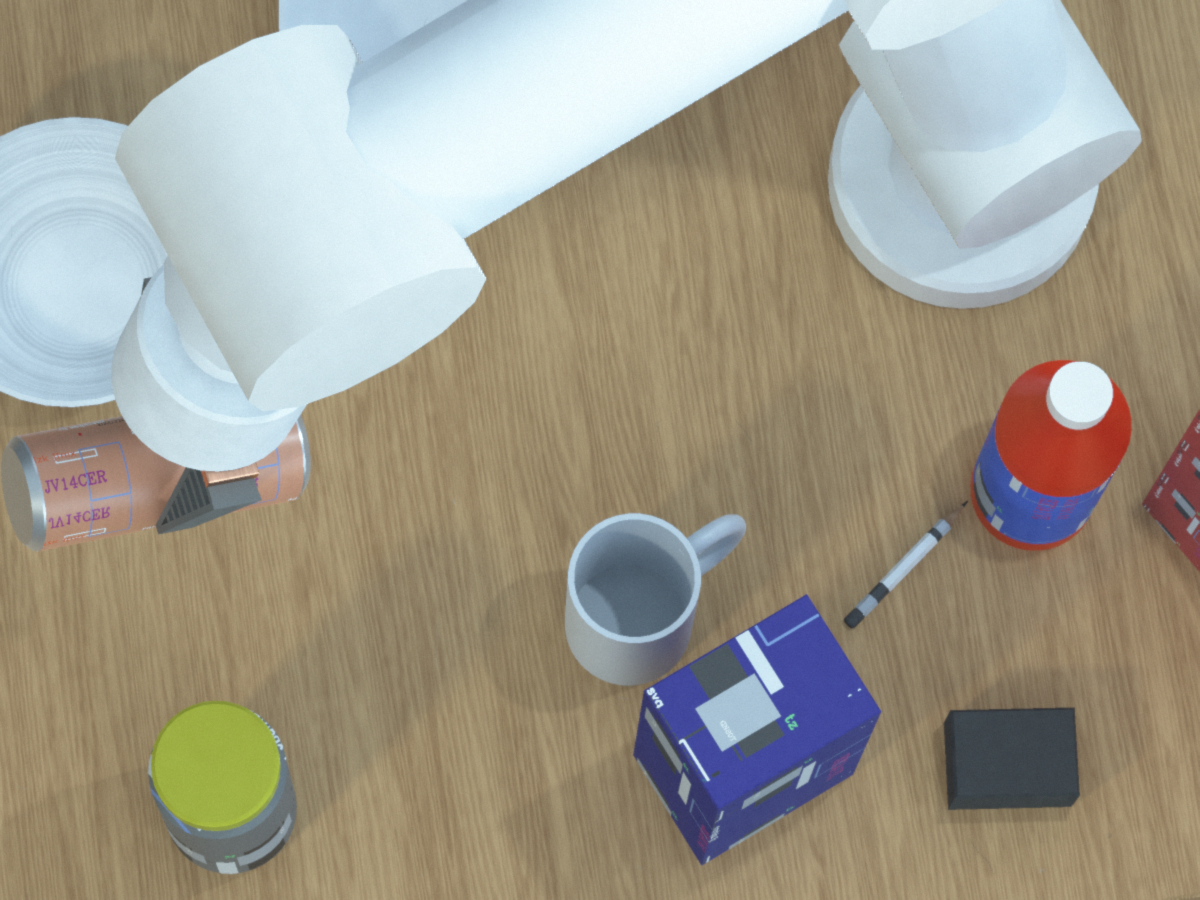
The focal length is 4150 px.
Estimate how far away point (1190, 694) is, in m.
2.128
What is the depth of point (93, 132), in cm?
215.2
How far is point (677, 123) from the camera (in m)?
2.203
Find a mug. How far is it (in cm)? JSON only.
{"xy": [639, 593], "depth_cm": 213.1}
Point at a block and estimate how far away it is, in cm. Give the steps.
Position in the image: (1011, 758)
Edge pixels: (946, 760), (1077, 757)
Size in the image = √((1077 - 946)² + (760 - 757)²) = 131 px
True size ≈ 6.6 cm
Depth = focal length · true size / size in the image = 4150 · 6.6 / 131 = 209.1 cm
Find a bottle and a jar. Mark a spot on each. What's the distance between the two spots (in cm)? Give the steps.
Bottle: pixel (1050, 454), depth ≈ 200.7 cm
Jar: pixel (223, 787), depth ≈ 197.3 cm
Gap across the image ≈ 42.7 cm
Depth gap = 200.7 - 197.3 = 3.4 cm
Distance = √(gap across the image² + depth gap²) = √(42.7² + 3.4²) = 42.8 cm
